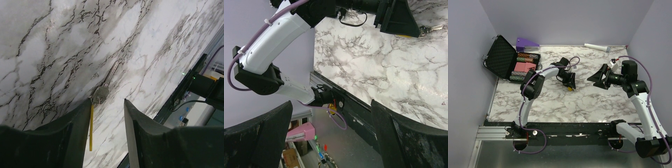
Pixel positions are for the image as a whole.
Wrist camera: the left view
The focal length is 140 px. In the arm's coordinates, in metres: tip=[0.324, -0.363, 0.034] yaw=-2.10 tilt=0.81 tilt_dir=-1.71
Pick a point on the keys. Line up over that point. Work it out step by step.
Keys: pixel (104, 90)
Going straight down, the gripper lands at: (98, 96)
Offset right in the image ≈ 0.009 m
Offset up in the image ≈ 0.005 m
Image right, in the arm's axes = (cos(yaw), sin(yaw)) = (cos(-2.10), sin(-2.10)) = (-0.505, -0.863)
Image up, in the arm's axes = (-sin(yaw), cos(yaw)) = (0.863, -0.505)
Move = offset right × image right + offset up × image up = 0.009 × (-0.505, -0.863) + 0.005 × (0.863, -0.505) = (0.000, -0.010) m
Goal = tip + move = (0.324, -0.363) + (0.000, -0.010) = (0.324, -0.373) m
Length of the move = √(0.000² + (-0.010)²) = 0.010 m
Lined up before moving (within 0.02 m)? 0.010 < 0.02, so yes
